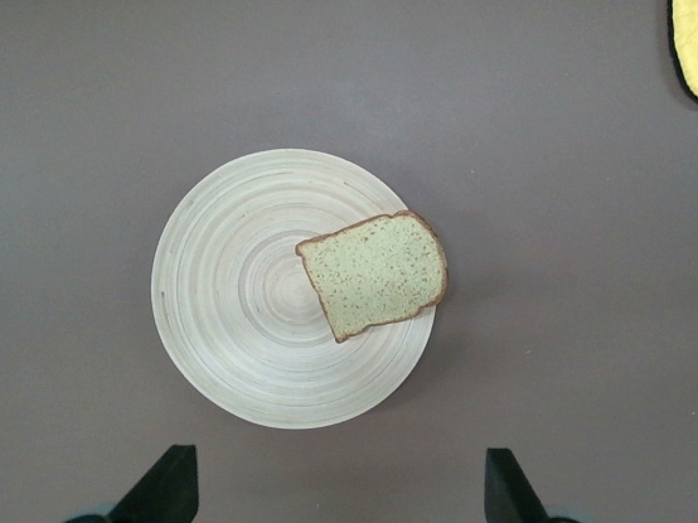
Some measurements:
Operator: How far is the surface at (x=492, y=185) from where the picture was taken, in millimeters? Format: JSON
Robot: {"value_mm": 521}
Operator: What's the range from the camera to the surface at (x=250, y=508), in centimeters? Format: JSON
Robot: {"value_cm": 59.5}
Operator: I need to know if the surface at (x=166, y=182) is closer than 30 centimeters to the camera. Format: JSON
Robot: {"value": false}
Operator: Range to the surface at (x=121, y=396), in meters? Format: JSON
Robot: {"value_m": 0.585}
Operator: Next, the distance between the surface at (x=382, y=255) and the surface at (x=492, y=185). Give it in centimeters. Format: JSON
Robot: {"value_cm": 14.5}
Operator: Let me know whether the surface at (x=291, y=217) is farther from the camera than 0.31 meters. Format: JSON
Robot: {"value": true}
